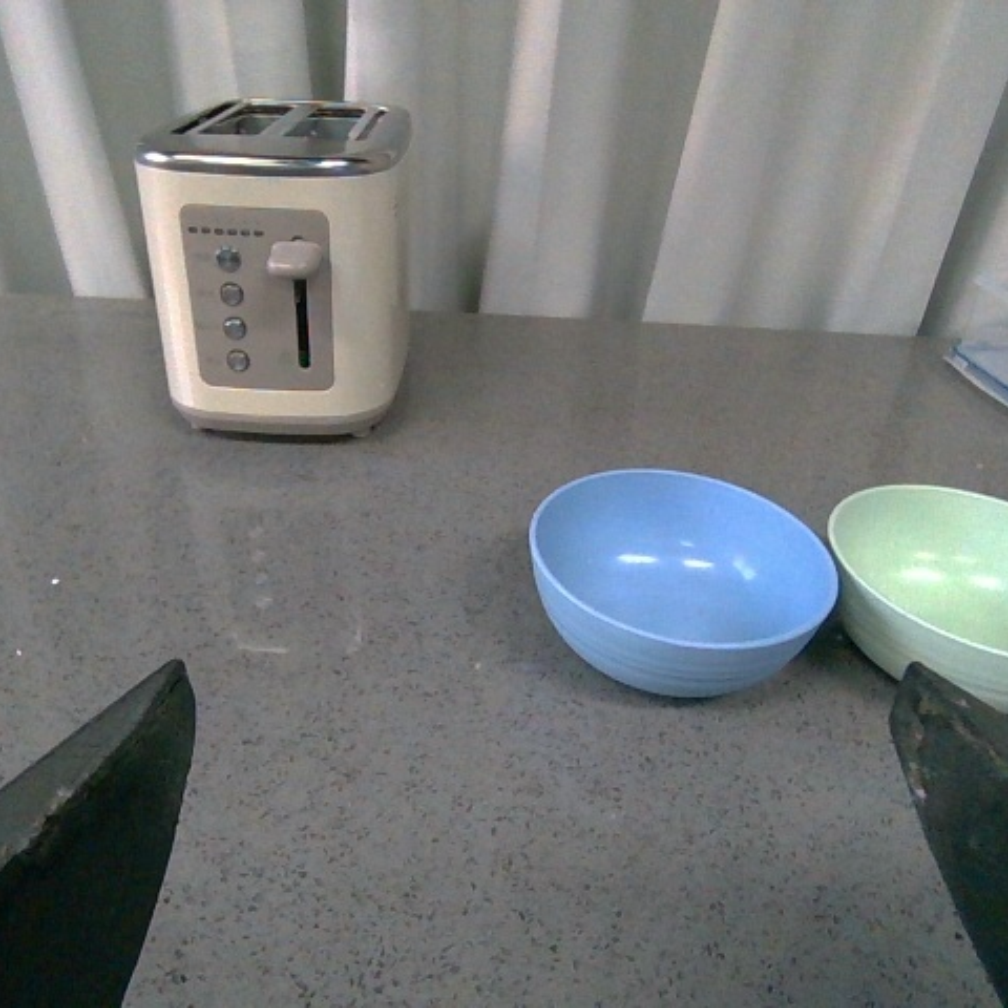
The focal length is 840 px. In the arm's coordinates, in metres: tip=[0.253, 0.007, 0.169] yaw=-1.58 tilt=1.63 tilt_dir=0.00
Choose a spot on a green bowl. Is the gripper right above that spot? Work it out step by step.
Green bowl: pixel (981, 593)
Where the gripper would land: below the picture
Error right in the picture ≈ 0.256 m
Error up in the picture ≈ 0.270 m
Picture right, in the arm's axes = (cos(yaw), sin(yaw)) = (cos(-1.58), sin(-1.58)) = (-0.009, -1.000)
Picture up, in the arm's axes = (-sin(yaw), cos(yaw)) = (1.000, -0.009)
Move = error right · picture right + error up · picture up = 0.256 · (-0.009, -1.000) + 0.270 · (1.000, -0.009) = (0.268, -0.258) m
Goal = tip + move = (0.253, 0.007) + (0.268, -0.258) = (0.521, -0.251) m
Distance to move = √(0.268² + (-0.258)²) = 0.372 m
Lined up (within 0.02 m)? 0.372 ≥ 0.02, so no
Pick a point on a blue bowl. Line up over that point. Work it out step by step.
Blue bowl: pixel (683, 578)
Where the gripper would land: below the picture
Error right in the picture ≈ 0.106 m
Error up in the picture ≈ 0.275 m
Picture right, in the arm's axes = (cos(yaw), sin(yaw)) = (cos(-1.58), sin(-1.58)) = (-0.009, -1.000)
Picture up, in the arm's axes = (-sin(yaw), cos(yaw)) = (1.000, -0.009)
Move = error right · picture right + error up · picture up = 0.106 · (-0.009, -1.000) + 0.275 · (1.000, -0.009) = (0.274, -0.108) m
Goal = tip + move = (0.253, 0.007) + (0.274, -0.108) = (0.527, -0.101) m
Distance to move = √(0.274² + (-0.108)²) = 0.295 m
Lined up before moving (within 0.02 m)? 0.295 ≥ 0.02, so no
